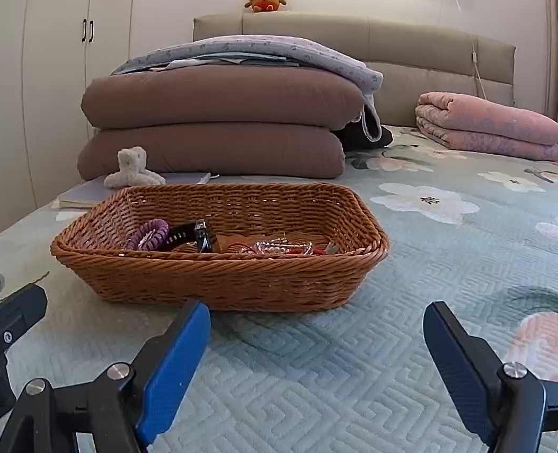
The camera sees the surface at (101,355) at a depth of 210 mm.
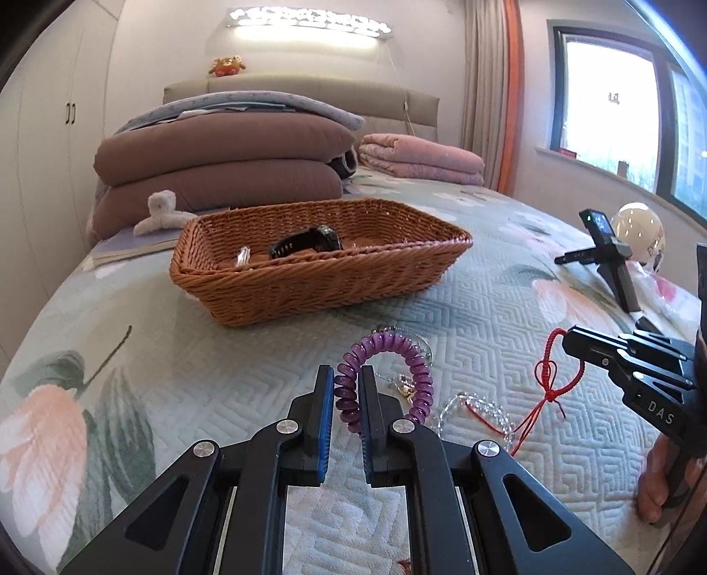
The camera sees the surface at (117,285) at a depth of 265 mm.
